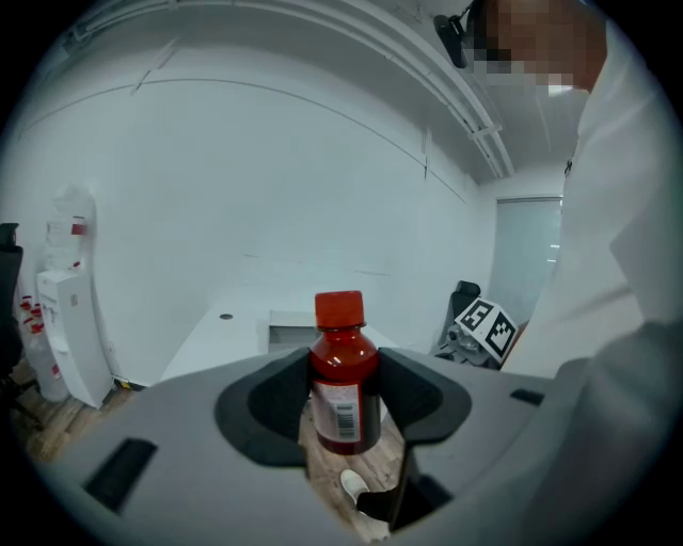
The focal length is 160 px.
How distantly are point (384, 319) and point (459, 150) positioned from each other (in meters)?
2.32

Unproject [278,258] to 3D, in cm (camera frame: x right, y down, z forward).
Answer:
(-34.6, -6.9, 80.4)

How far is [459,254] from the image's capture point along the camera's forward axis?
5.489 feet

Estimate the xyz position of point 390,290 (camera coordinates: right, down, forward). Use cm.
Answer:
(35.6, 14.6, 120.9)

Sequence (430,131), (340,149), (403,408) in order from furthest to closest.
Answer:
(430,131) > (340,149) > (403,408)

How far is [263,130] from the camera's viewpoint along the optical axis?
654 mm

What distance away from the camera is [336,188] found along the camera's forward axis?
2.970ft

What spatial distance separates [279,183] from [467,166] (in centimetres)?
246.0

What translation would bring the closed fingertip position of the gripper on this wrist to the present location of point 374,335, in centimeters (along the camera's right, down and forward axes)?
(14.8, 27.9, 68.5)

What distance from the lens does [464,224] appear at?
5.491ft

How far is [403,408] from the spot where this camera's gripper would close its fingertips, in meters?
0.05

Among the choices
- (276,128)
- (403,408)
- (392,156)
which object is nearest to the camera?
(403,408)

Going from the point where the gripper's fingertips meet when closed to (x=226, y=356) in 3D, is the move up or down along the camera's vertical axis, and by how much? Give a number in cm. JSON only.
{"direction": "down", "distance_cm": 20.9}

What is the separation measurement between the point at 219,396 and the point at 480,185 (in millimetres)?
3014

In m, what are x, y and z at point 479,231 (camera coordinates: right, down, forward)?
(1.897, -0.559, 1.822)

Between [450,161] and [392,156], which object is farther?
[450,161]

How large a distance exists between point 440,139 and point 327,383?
2.28 meters

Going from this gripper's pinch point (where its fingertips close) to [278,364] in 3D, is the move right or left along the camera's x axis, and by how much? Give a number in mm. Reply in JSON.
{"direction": "left", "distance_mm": 46}

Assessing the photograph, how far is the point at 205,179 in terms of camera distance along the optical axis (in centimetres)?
57.6

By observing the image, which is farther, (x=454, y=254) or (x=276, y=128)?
(x=454, y=254)

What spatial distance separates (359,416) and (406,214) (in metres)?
1.33

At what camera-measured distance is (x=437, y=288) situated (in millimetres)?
1522

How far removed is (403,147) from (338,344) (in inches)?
61.91

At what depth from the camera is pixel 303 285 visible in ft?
2.91

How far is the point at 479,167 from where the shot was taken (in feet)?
5.82

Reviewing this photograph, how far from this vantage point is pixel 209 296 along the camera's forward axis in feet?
2.16

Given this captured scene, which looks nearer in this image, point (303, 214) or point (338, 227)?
point (303, 214)
